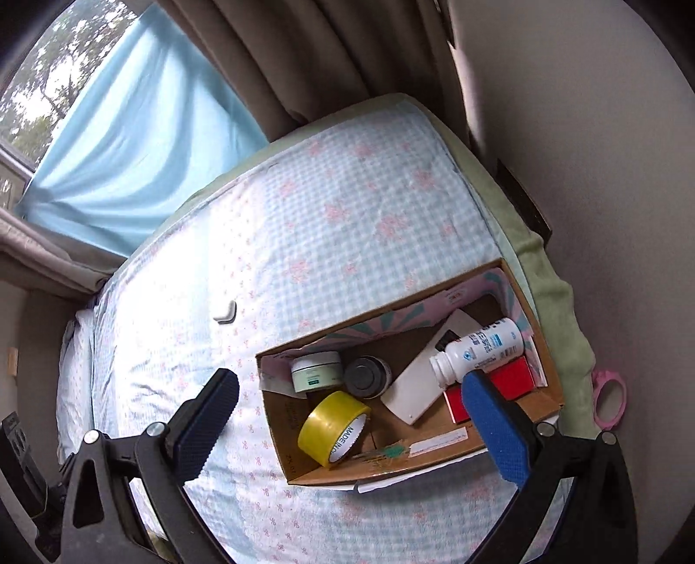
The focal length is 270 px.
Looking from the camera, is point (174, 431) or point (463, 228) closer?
point (174, 431)

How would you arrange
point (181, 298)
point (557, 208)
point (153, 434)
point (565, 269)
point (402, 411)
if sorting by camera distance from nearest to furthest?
point (153, 434) → point (402, 411) → point (557, 208) → point (565, 269) → point (181, 298)

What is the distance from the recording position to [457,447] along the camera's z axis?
21.6 cm

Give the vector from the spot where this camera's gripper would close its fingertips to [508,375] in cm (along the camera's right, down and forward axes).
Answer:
(18.1, 5.3, 12.4)

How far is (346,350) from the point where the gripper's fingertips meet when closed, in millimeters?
249

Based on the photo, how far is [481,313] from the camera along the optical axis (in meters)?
0.316

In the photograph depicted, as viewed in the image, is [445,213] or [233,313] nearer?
[445,213]

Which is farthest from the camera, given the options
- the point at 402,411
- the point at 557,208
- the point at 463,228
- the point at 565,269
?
the point at 565,269

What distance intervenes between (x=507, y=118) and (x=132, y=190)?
4.295ft

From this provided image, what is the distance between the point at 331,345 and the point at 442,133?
0.460 m

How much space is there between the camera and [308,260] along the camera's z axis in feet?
1.485

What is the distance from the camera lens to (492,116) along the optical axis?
473mm

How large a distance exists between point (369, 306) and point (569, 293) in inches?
12.23

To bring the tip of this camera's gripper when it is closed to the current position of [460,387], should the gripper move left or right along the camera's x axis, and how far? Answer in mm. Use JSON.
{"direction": "right", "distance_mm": 128}

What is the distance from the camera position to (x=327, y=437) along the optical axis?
262 mm

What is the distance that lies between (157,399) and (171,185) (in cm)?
82.1

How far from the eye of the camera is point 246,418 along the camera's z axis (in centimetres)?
41.7

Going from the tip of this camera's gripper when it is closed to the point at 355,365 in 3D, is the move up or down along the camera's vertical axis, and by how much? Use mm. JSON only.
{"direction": "down", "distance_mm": 48}

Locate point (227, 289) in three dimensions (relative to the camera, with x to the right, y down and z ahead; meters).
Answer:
(-0.248, -0.016, 0.515)

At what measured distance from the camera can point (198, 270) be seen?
57.5 centimetres

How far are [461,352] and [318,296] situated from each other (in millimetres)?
242

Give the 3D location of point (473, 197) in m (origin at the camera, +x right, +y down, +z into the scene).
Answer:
(0.200, -0.159, 0.370)

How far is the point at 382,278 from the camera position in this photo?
39.3 centimetres

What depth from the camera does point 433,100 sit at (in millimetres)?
546

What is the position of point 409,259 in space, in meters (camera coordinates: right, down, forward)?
(0.092, -0.056, 0.385)

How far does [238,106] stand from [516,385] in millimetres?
1016

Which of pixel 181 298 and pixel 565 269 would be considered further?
pixel 181 298
